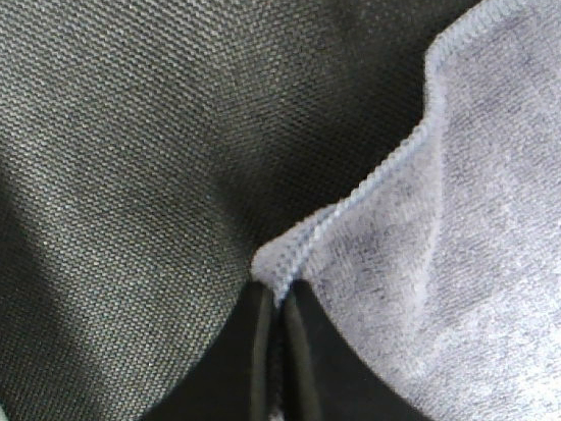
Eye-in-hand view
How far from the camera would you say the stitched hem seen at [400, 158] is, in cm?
13.0 cm

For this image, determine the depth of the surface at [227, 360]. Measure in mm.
84 mm

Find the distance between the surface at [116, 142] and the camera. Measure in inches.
5.7 in

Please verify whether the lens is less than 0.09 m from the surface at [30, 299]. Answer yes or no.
no

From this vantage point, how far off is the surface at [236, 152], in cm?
14.2 cm

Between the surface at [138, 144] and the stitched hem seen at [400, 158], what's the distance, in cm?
7.4 cm

